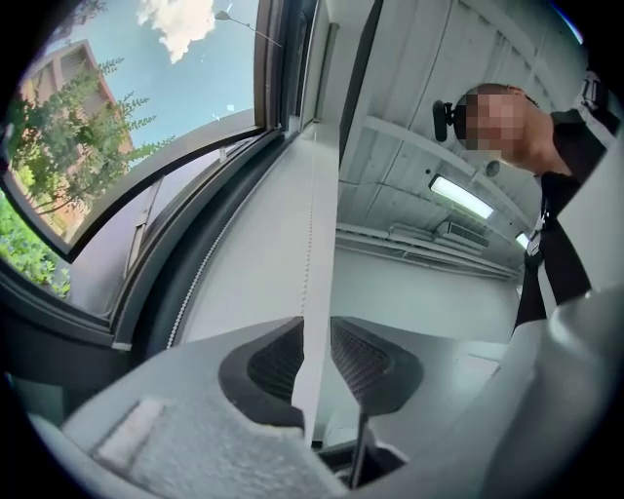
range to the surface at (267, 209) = 327 mm
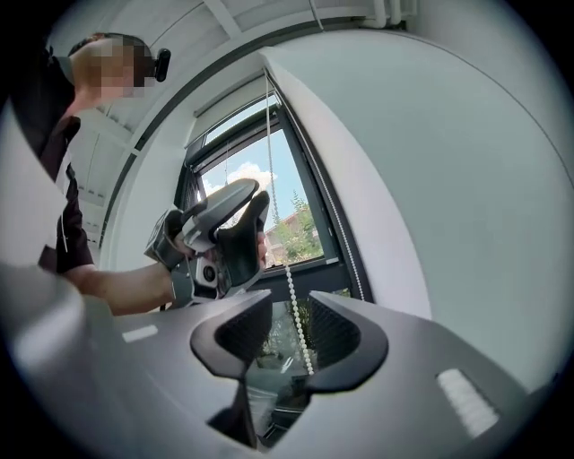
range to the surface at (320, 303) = 83 mm
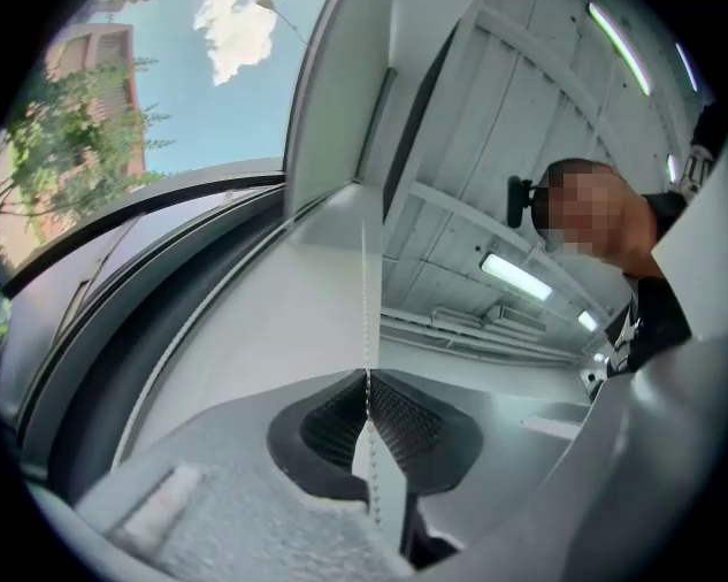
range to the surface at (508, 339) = 1940 mm
